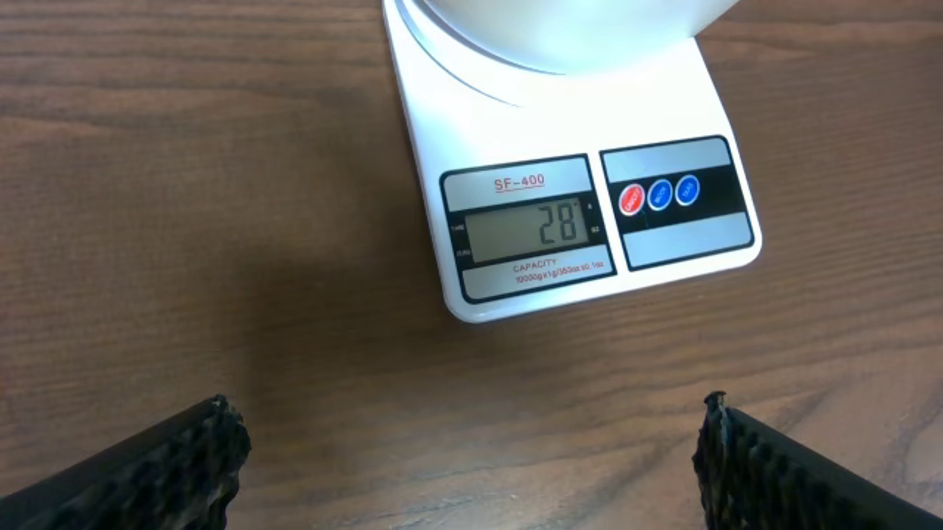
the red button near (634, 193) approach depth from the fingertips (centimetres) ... 13.5
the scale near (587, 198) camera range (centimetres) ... 20.8
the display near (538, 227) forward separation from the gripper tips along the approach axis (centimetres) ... 11.8
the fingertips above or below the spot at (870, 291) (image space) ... below
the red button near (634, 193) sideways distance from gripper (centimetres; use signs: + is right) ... +7.1
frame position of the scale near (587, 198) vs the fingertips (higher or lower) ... higher
